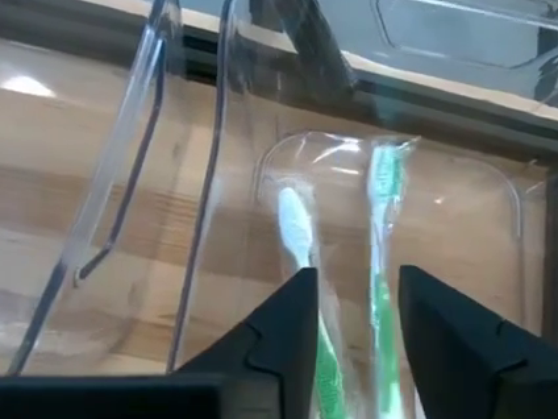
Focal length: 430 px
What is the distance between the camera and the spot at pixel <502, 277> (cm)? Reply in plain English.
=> From the viewpoint of this photo, the spot at pixel <502, 277> is 21.3 cm away.
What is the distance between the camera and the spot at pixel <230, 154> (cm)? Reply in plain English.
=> From the viewpoint of this photo, the spot at pixel <230, 154> is 22.4 cm away.
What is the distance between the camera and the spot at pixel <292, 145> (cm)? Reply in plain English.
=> From the viewpoint of this photo, the spot at pixel <292, 145> is 22.7 cm away.
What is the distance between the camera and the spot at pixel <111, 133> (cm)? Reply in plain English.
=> From the viewpoint of this photo, the spot at pixel <111, 133> is 22.2 cm away.
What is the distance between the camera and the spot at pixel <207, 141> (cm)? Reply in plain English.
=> From the viewpoint of this photo, the spot at pixel <207, 141> is 22.6 cm away.
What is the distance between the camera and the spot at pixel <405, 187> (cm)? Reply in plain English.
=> From the viewpoint of this photo, the spot at pixel <405, 187> is 22.3 cm away.
